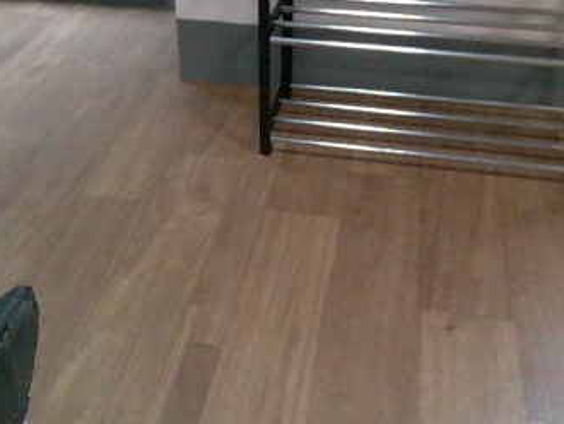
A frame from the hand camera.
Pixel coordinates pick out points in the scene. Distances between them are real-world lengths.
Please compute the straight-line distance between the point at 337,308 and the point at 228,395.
distance from the point at 337,308 to the point at 228,395 is roughly 166mm
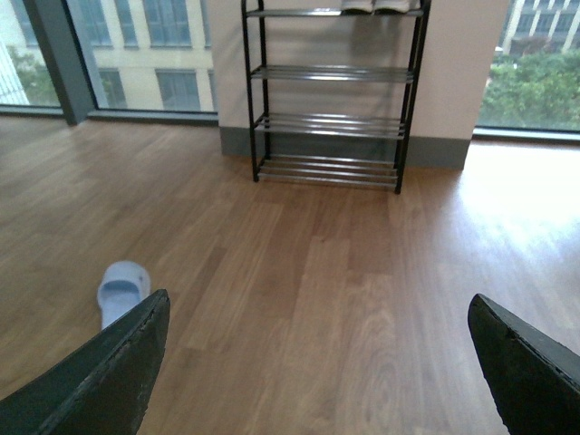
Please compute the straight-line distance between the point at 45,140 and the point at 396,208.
distance from the point at 45,140 to the point at 396,208 is roughly 1578mm
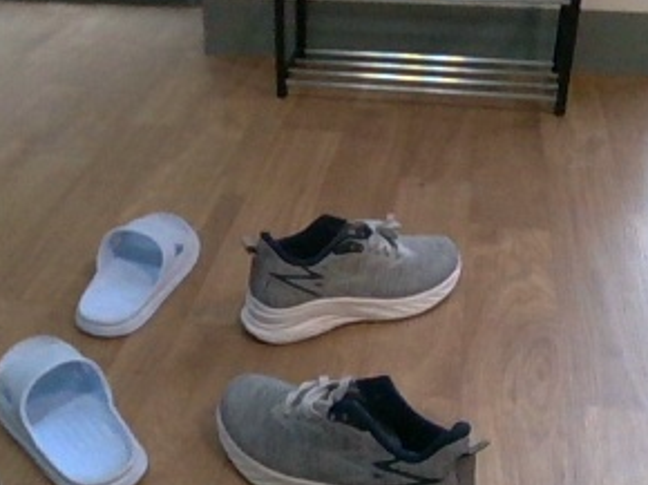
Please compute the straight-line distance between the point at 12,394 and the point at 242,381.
distance from the point at 12,394 to the point at 242,381 is roughly 220mm
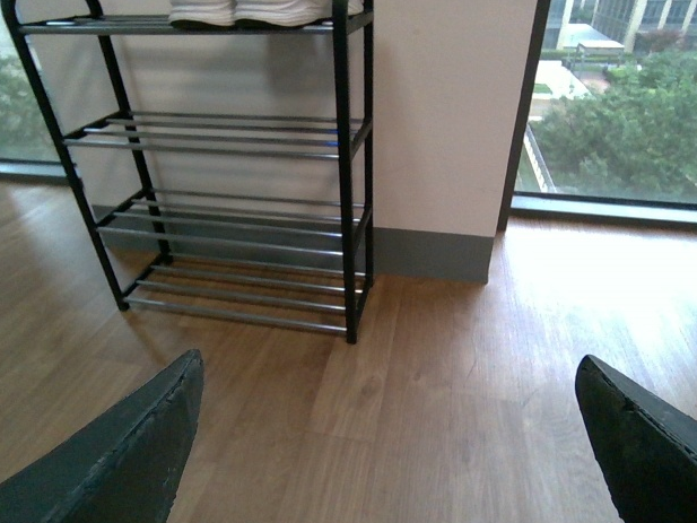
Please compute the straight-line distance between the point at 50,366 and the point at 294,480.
distance from the point at 50,366 to the point at 294,480 is roughly 512mm
